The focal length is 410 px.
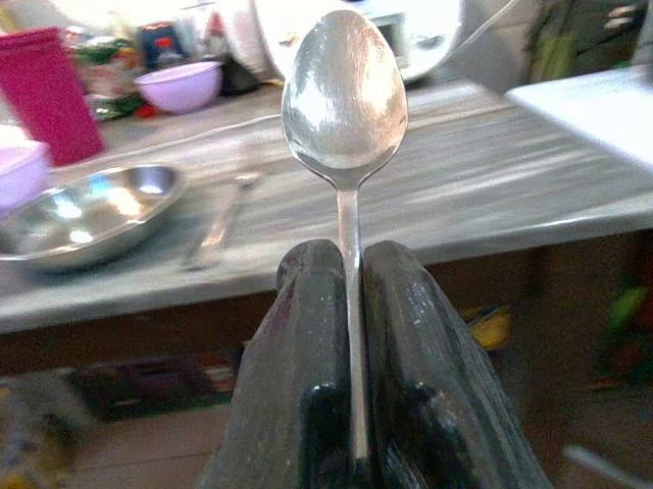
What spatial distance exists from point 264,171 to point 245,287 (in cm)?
16.4

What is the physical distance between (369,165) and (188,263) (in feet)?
0.66

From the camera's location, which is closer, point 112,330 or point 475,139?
point 112,330

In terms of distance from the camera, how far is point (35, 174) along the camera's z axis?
14.56 inches

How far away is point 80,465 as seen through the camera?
0.97 meters

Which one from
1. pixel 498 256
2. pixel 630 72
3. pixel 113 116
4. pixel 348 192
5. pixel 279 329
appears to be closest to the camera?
pixel 279 329

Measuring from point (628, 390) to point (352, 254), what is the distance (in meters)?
1.05

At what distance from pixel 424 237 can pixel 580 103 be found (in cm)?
30.4

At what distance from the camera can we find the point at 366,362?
7.6cm

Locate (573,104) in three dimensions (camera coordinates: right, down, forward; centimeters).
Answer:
(26.1, -14.2, 44.0)

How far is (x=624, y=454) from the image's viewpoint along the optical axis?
81.0 cm

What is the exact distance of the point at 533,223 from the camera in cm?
25.8

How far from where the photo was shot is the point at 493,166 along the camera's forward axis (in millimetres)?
332

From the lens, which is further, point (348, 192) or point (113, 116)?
point (113, 116)

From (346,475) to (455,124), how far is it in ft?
1.36

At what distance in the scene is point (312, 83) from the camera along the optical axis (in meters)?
0.12

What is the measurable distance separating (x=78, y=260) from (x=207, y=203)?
109mm

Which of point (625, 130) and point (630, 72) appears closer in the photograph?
point (625, 130)

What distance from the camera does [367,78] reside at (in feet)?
0.41

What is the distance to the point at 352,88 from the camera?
124 millimetres

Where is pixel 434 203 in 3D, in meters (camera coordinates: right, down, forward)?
(0.077, -0.026, 0.300)

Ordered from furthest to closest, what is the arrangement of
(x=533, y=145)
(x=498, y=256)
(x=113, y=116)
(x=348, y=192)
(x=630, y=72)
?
(x=113, y=116)
(x=630, y=72)
(x=533, y=145)
(x=498, y=256)
(x=348, y=192)

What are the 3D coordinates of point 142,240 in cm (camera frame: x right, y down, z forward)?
(-14.3, 0.2, 32.2)
